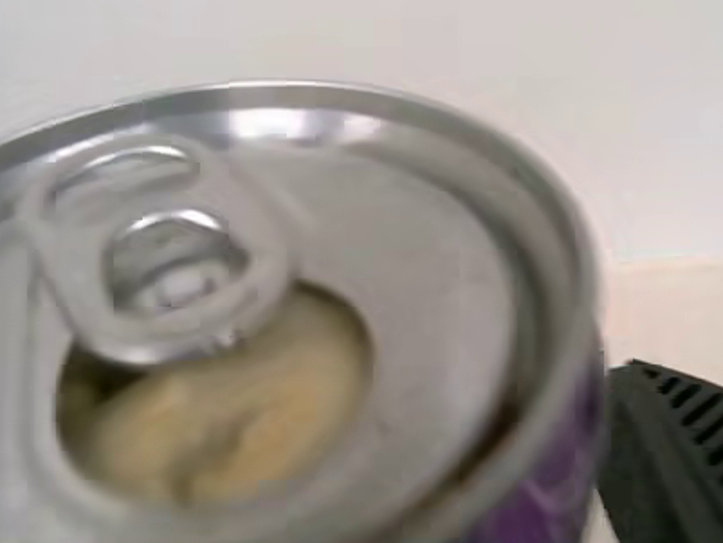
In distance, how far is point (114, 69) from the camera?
25.7cm

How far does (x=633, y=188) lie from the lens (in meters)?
0.301

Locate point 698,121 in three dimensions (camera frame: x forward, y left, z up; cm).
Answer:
(28.8, -14.0, 6.2)

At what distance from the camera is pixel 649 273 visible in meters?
0.319

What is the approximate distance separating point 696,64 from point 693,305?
0.100 metres

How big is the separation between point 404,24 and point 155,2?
8.5 centimetres

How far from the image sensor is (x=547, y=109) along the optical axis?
0.915 ft

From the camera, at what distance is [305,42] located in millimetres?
258

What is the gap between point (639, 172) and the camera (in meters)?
0.297

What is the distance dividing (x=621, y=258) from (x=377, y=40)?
0.149m

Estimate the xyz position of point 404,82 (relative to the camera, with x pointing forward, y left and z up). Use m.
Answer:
(0.268, -0.017, 0.070)

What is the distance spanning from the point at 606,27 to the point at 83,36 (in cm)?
18.7

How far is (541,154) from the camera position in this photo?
0.948 ft

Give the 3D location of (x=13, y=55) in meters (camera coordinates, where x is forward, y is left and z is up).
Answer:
(0.252, 0.119, 0.073)

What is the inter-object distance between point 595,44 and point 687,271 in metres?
0.119

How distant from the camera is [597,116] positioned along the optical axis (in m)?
0.282

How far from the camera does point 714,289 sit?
30.8 cm
